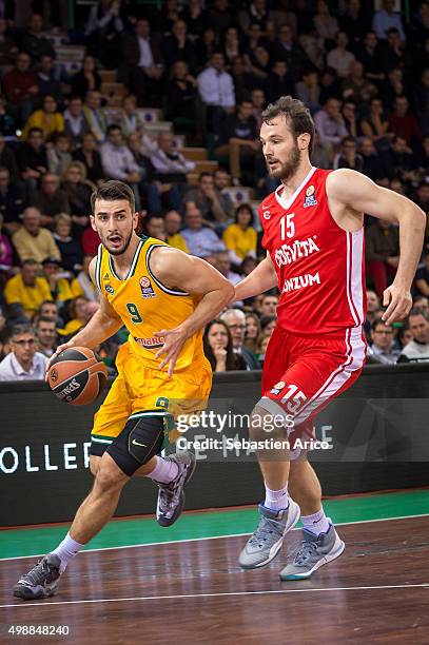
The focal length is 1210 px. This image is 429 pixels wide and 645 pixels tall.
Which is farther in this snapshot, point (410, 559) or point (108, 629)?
point (410, 559)

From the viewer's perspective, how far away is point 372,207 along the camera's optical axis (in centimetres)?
594

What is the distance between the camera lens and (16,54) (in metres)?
15.8

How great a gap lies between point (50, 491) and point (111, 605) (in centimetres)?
339

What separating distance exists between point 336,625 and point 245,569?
1326mm

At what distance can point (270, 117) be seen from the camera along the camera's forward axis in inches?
248

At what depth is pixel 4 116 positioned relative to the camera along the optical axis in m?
14.7

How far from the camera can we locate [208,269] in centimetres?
641

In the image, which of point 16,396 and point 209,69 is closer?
point 16,396

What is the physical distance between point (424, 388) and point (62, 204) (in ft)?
17.5

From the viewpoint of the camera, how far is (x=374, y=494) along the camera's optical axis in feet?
33.8

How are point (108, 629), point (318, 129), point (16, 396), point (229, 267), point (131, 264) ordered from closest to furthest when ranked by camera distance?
point (108, 629) < point (131, 264) < point (16, 396) < point (229, 267) < point (318, 129)

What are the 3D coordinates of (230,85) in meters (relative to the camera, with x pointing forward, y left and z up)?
(16.95, -0.22, 3.32)

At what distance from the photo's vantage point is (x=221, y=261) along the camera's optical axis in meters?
14.0

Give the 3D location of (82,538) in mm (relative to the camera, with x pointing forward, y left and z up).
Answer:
(6270, 684, -1118)

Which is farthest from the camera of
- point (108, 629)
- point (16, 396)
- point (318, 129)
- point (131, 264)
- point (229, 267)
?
point (318, 129)

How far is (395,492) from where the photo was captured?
34.1 feet

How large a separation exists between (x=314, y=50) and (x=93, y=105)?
15.4ft

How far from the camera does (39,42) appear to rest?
52.4 feet

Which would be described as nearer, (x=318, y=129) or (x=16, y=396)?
(x=16, y=396)

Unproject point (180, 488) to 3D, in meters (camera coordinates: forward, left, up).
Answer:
(6.88, 0.19, -0.94)

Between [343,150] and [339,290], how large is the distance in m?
10.8

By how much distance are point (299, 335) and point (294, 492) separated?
0.86 metres
